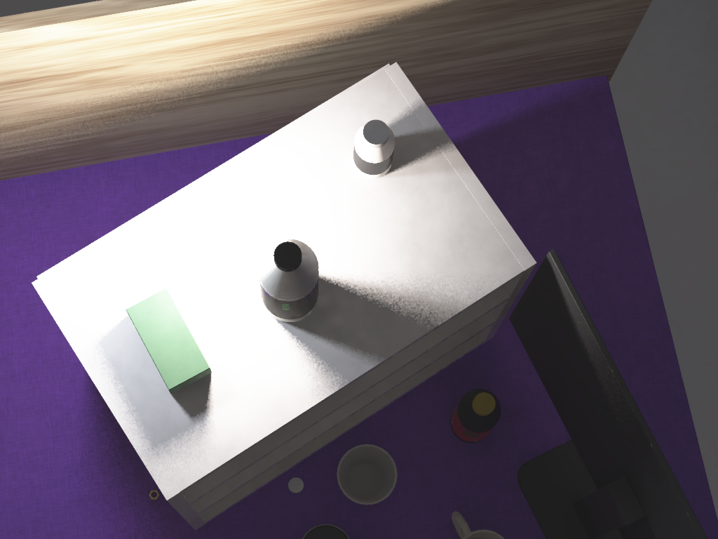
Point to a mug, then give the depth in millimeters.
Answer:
[466,530], 2064 millimeters

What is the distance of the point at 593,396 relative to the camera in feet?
6.182

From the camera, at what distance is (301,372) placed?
175.6cm

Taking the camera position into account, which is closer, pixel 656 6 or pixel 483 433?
pixel 483 433

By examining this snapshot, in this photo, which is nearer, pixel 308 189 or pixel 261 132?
pixel 308 189

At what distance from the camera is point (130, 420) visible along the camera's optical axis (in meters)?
1.736

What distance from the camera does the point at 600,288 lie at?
7.384 ft

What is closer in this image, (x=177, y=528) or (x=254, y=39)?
(x=254, y=39)

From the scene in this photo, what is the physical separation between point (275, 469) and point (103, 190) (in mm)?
494

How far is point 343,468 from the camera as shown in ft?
6.919

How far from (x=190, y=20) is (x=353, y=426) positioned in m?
0.655

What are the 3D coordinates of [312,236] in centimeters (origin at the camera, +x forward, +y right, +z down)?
(179.6, -5.5, -3.9)

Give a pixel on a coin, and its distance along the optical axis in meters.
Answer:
[296,485], 2.163 meters

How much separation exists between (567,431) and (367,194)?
51.5cm

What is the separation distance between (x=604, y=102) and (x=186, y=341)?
0.891 m

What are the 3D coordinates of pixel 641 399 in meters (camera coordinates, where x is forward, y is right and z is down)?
(2.212, 0.414, 0.190)

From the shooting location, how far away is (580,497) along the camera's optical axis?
2.164 meters

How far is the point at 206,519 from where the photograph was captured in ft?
6.997

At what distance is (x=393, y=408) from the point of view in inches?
86.50
